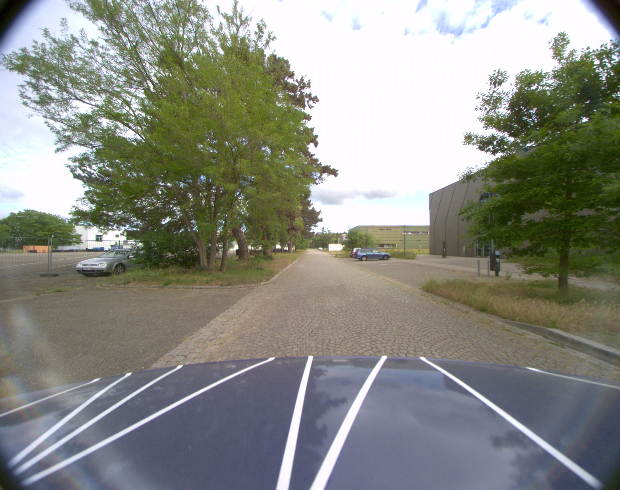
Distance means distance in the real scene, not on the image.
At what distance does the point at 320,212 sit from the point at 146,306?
141 ft

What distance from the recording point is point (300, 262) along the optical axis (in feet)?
79.4

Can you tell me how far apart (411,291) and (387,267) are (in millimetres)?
10516

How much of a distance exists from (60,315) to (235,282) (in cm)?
501

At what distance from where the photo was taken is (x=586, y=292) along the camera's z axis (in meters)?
7.59

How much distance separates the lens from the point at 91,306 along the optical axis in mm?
6259

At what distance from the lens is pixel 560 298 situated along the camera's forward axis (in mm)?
5973

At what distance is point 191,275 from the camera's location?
10514 millimetres

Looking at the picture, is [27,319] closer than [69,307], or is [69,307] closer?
[27,319]

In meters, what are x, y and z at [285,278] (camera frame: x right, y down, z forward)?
(-1.46, 1.76, 12.27)

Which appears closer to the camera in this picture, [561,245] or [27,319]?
[27,319]

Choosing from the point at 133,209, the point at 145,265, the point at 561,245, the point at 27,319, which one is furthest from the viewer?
the point at 145,265

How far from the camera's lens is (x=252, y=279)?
10.3 meters

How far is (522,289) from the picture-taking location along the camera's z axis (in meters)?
7.94

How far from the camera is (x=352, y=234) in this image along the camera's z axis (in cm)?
3733

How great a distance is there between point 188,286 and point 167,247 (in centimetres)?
286

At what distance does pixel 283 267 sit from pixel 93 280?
1062 cm

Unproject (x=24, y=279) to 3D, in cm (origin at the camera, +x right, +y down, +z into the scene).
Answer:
(-1443, 163, 1096)

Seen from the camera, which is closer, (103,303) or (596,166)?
(596,166)

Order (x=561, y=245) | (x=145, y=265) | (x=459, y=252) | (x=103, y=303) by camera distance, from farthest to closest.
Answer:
1. (x=459, y=252)
2. (x=145, y=265)
3. (x=103, y=303)
4. (x=561, y=245)

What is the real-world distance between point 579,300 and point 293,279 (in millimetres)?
10134

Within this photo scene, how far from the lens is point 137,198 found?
914 cm

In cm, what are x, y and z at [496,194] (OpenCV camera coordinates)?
(551, -158, 649)
